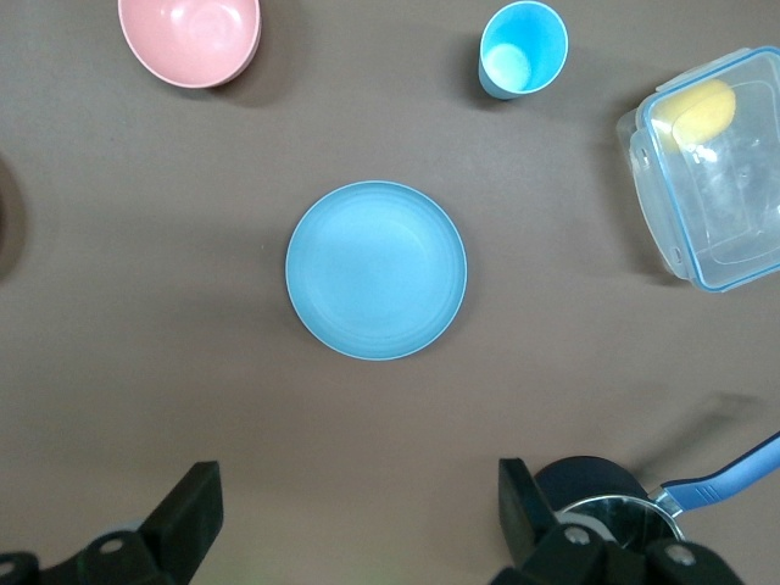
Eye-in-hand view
(1) Tell me the along-axis distance from the gripper's tips to the blue plate at (374, 255).
Solution: Counting only the direction the gripper points, the blue plate at (374, 255) is ahead of the jaw tips by 377 millimeters.
